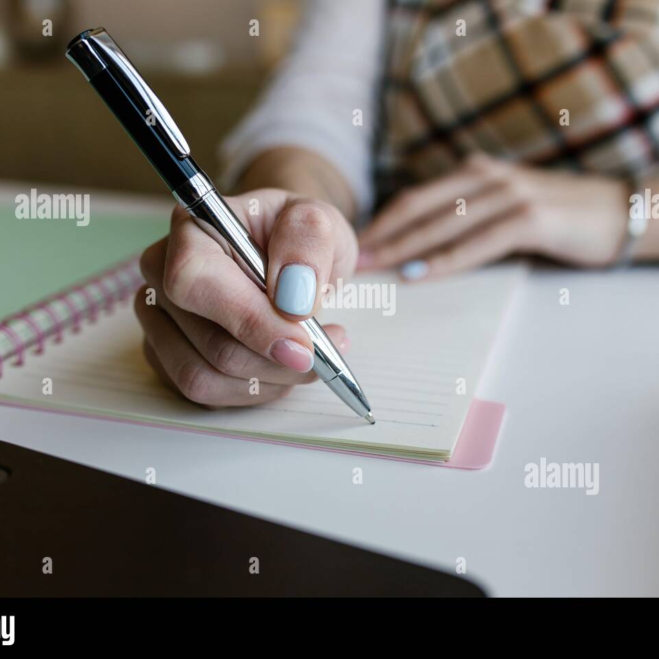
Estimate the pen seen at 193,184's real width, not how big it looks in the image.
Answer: Approximately 0.4 inches.
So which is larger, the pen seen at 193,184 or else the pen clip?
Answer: The pen.
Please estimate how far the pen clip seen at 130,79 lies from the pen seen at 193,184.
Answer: Approximately 1.3 inches.
